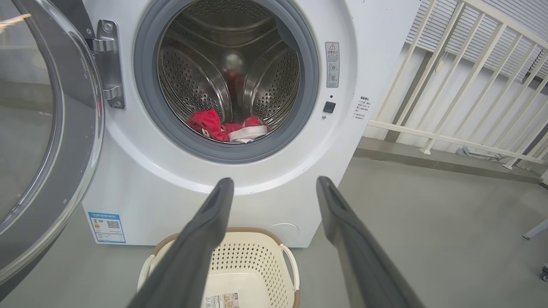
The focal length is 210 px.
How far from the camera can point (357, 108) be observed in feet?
1.380

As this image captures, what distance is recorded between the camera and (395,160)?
1.390m

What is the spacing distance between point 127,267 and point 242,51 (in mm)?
646

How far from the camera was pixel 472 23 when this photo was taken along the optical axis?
1.156m

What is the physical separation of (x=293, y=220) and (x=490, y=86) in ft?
5.658

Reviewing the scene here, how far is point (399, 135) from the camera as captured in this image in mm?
1521

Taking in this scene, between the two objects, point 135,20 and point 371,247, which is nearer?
point 371,247

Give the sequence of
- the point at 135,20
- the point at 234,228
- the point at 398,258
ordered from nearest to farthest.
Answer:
the point at 135,20 < the point at 234,228 < the point at 398,258

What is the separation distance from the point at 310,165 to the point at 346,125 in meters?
0.118

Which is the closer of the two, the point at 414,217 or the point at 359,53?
the point at 359,53

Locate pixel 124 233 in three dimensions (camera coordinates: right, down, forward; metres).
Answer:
(-0.360, 0.205, 0.504)

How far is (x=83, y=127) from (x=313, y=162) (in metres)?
0.393

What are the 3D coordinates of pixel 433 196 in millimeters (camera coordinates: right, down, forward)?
(849, 249, 1094)

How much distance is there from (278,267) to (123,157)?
40.2 cm

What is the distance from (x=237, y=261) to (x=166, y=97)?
0.426m

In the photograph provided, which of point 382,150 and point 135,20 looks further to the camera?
point 382,150

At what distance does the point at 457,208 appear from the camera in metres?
1.038

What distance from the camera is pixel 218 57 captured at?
2.061 feet

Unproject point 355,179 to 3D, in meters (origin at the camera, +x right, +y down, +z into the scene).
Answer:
(0.430, 0.157, 1.094)

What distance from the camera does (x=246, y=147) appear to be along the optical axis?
1.548 feet

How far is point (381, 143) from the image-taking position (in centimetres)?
147.7

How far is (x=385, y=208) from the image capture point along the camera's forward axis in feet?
3.041

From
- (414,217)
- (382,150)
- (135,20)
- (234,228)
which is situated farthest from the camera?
(382,150)
